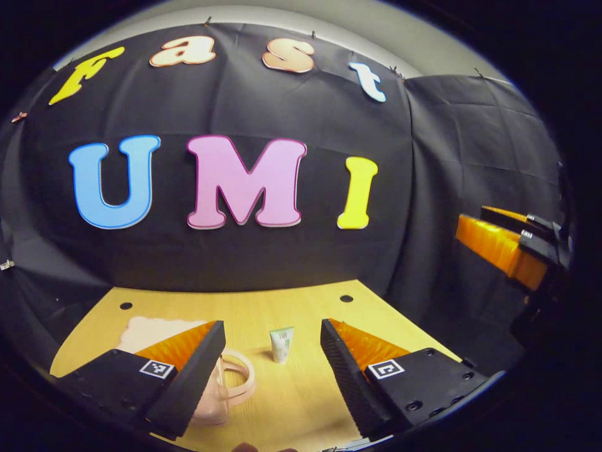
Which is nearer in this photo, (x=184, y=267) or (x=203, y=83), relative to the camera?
(x=203, y=83)

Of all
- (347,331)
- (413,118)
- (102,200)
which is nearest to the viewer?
(347,331)

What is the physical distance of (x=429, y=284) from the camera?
2.125ft

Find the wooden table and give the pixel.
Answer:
[312,307]

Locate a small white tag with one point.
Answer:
(527, 234)

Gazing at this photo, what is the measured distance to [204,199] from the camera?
0.46 metres

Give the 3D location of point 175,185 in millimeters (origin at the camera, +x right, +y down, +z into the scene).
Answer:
(-313, -120, 427)

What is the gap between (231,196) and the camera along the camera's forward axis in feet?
1.58

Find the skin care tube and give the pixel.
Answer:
[280,343]

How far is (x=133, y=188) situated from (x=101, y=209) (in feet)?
0.43

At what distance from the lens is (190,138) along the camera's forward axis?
0.40m

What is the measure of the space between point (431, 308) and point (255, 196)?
2.769ft

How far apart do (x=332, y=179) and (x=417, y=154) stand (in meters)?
0.37

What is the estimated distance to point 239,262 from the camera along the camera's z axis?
1.818 feet

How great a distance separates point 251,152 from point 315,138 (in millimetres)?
187

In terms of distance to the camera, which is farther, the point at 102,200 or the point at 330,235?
the point at 330,235

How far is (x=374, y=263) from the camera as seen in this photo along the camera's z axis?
71.1cm

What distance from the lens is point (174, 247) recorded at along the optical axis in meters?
0.47

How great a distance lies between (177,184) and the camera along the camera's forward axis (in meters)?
0.43

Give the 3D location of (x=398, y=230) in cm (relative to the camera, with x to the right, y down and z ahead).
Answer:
(37.4, 1.9, 70.3)
